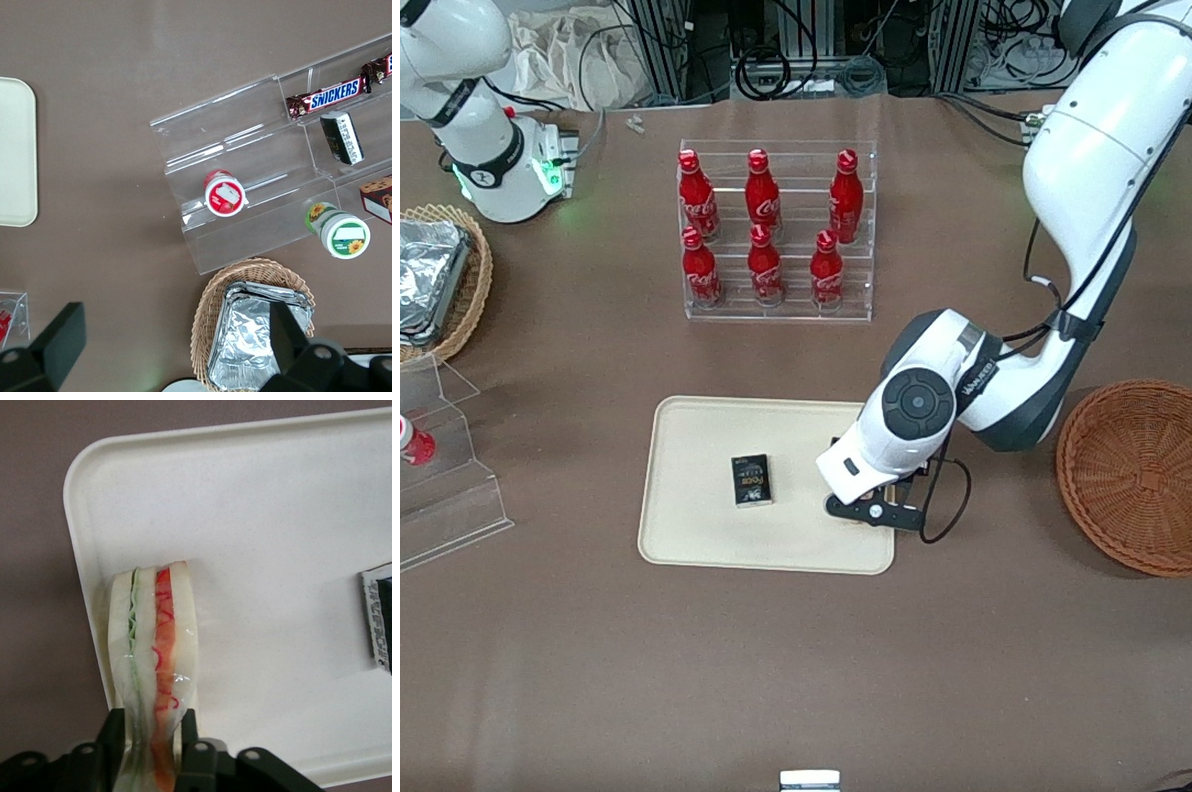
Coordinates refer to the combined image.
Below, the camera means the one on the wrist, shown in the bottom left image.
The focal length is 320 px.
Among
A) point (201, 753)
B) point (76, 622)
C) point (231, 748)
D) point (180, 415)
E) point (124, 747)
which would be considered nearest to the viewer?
point (201, 753)

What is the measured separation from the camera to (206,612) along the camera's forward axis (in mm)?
218

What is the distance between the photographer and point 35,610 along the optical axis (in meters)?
0.207

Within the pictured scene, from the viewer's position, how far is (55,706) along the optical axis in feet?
0.731

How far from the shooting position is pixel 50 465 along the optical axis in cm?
19.0

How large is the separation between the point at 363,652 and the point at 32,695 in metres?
0.243

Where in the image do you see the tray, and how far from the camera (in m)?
[283,521], 0.210 m

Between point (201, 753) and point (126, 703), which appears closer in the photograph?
point (201, 753)

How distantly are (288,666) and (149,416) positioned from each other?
191 millimetres

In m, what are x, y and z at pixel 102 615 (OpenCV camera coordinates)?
(-0.062, 0.013, 0.210)

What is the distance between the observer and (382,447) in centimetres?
20.5

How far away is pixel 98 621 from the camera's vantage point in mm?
209

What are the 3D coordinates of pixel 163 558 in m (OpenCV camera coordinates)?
(-0.021, -0.024, 0.207)

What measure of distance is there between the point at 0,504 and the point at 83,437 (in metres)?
0.065

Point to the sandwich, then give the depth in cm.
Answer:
[152, 636], 14.5 cm

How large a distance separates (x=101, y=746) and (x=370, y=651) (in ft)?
0.692

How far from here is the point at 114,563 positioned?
0.204 metres

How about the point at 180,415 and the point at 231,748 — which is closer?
the point at 180,415

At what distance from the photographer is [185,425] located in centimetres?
19.2
